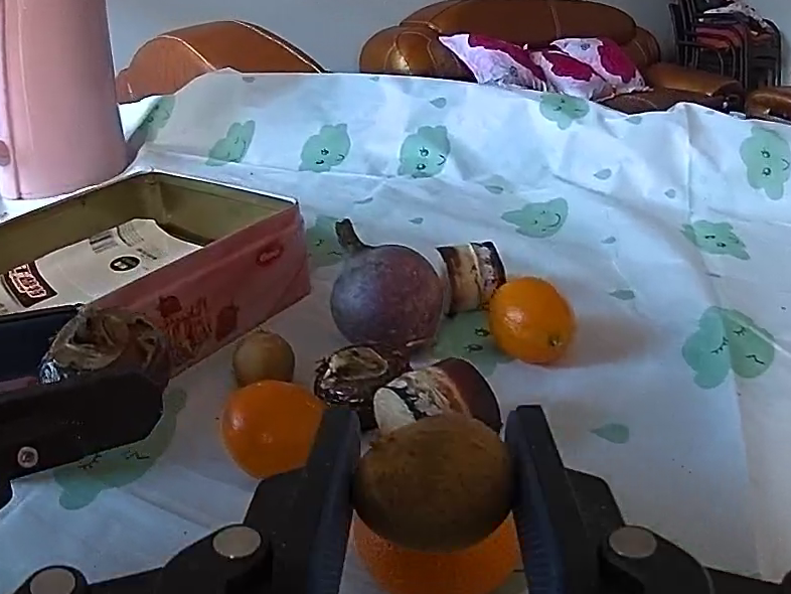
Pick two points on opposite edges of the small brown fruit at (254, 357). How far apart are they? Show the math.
Real span ~ 2.5 cm
Edges: (232, 360), (293, 354)
Span in pixels = sqrt((293 - 232)**2 + (360 - 354)**2) = 61 px
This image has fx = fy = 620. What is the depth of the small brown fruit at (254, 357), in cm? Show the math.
Distance from the camera = focal length * real span / span in pixels = 620 * 2.5 / 61 = 25.4 cm
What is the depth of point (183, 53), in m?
1.46
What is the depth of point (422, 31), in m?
2.76
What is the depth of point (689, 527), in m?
0.17
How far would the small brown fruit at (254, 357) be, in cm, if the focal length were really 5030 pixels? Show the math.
Distance from the camera = focal length * real span / span in pixels = 5030 * 2.5 / 61 = 206.1 cm
